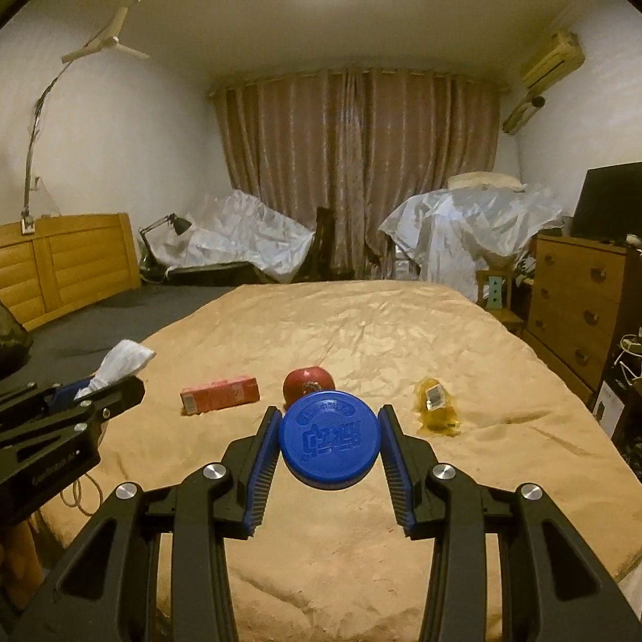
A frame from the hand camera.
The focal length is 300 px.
the blue round lid, width
Answer in centimeters.
=> Maybe 3.7 cm.
